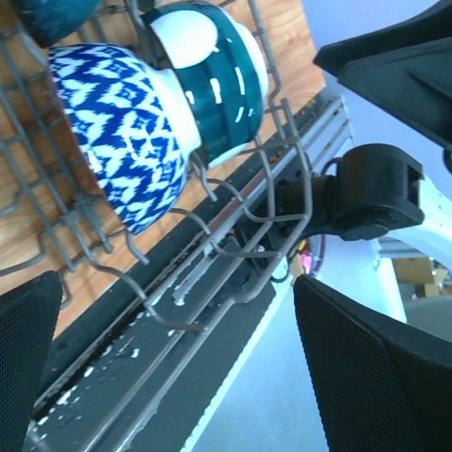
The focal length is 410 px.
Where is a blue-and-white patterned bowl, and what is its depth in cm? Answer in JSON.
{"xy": [126, 107], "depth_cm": 19.3}
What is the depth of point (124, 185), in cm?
20.0
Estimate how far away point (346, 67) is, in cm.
23.2
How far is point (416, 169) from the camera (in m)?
0.394
